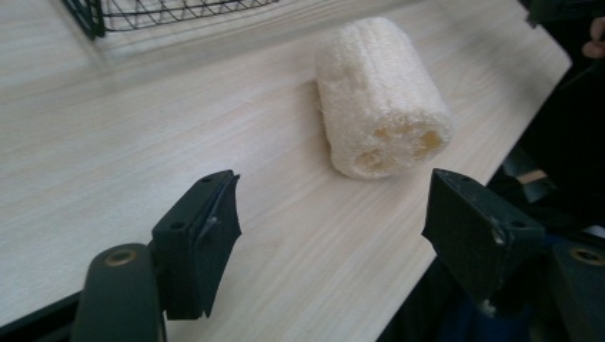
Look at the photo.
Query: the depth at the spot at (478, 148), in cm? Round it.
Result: 26cm.
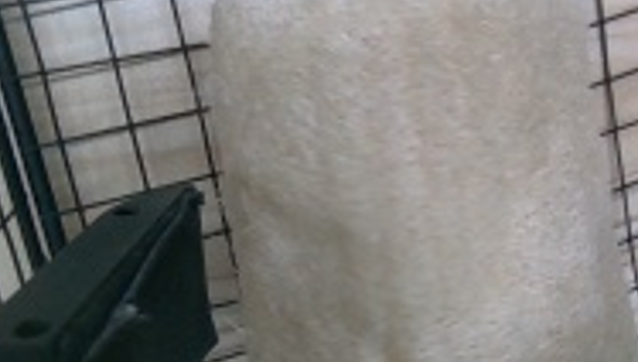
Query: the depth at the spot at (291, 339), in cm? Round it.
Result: 11cm.
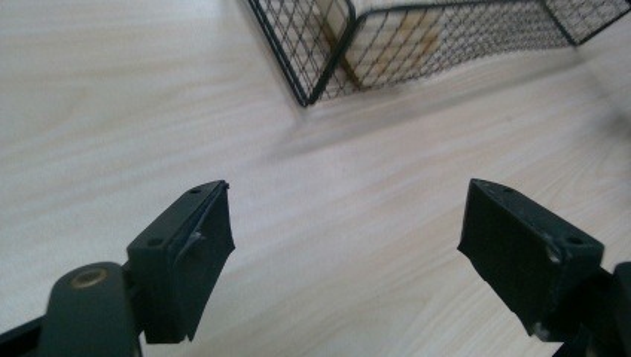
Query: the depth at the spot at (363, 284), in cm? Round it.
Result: 18cm.
